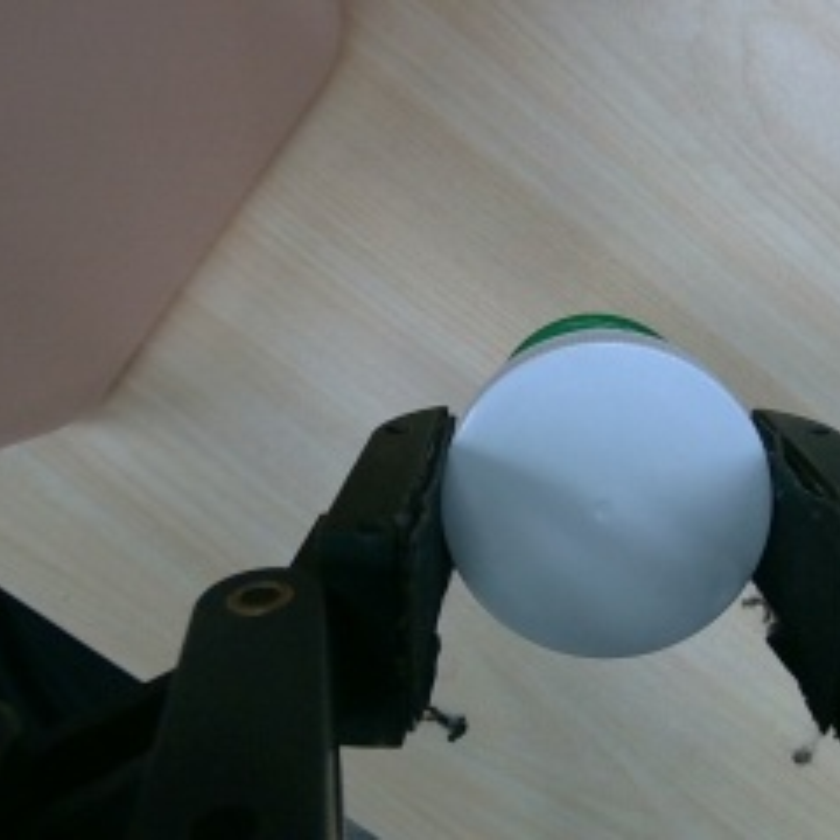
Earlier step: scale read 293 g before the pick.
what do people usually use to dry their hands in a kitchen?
A towel or paper towel
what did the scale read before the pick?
The scale read 293 g before the pick.
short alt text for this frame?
Gripper holding a round white-topped object
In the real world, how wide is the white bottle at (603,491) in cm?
approximately 3.5 cm
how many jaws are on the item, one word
Two
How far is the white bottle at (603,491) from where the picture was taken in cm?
approximately 7.6 cm
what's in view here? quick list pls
A round white-topped object with some green behind it, black gripper jaws, a light wood-grain surface and a plain pinkish-brown shape in the corner.
